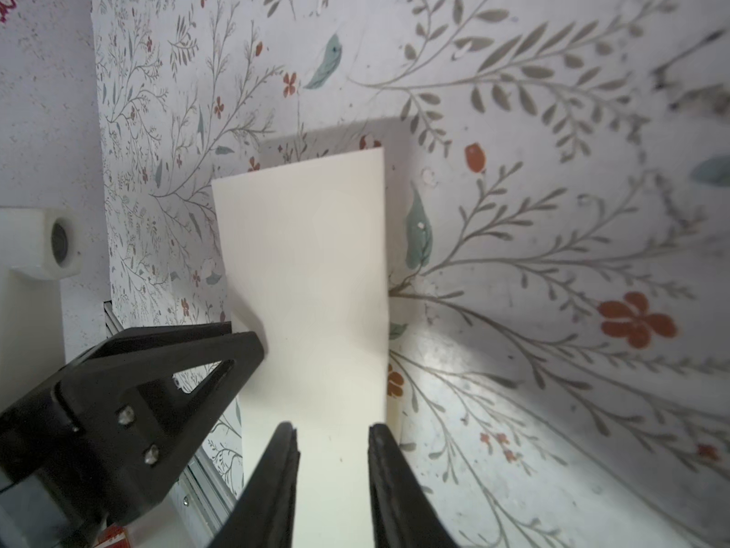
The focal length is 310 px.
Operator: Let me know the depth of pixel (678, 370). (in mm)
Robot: approximately 86 mm
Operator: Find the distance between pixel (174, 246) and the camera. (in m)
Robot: approximately 0.296 m
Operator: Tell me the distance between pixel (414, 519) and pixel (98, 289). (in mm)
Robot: approximately 741 mm
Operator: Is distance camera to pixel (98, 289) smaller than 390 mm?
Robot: no
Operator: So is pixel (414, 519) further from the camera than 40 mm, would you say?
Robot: yes
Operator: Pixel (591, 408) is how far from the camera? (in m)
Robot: approximately 0.099 m
